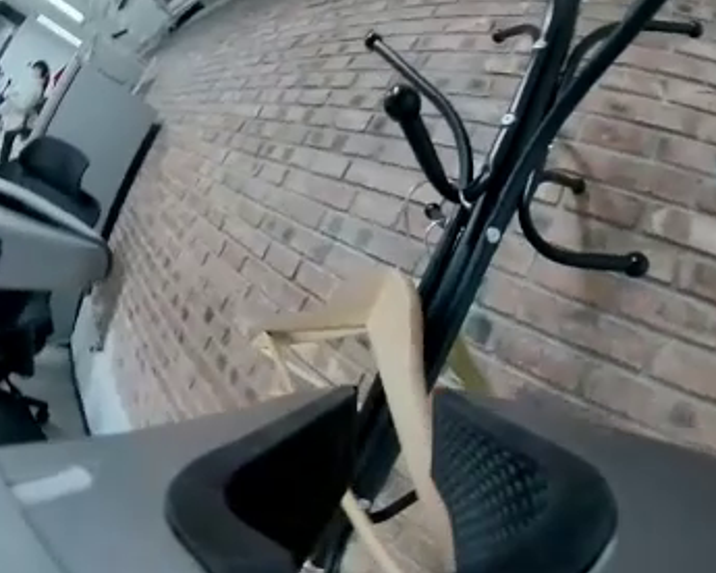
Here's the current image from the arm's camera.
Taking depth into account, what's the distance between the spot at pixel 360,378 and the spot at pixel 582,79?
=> ~489mm
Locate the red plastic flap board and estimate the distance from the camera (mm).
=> not found
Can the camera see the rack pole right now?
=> yes
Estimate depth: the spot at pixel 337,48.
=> ~741mm
